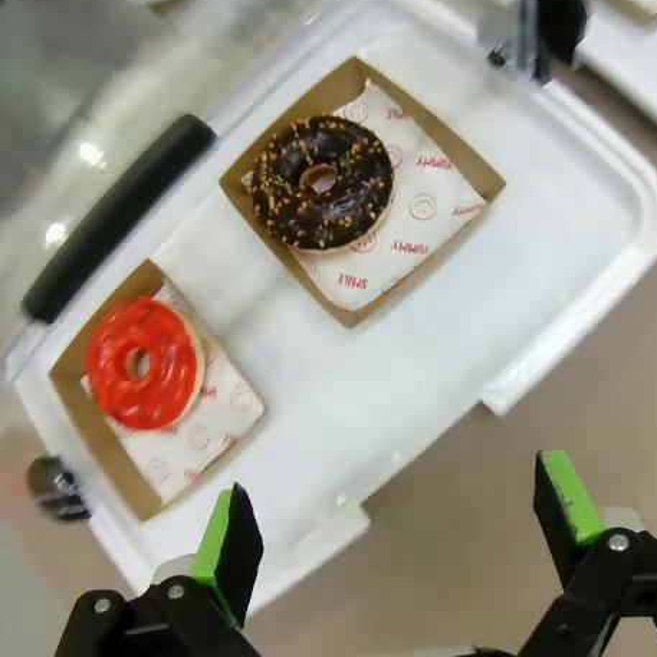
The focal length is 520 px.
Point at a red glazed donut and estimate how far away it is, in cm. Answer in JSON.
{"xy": [148, 401], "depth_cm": 33.0}
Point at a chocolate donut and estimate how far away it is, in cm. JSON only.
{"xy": [327, 150], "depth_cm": 32.0}
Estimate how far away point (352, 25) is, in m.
0.360
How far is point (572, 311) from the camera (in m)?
0.286
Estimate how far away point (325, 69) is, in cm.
35.9
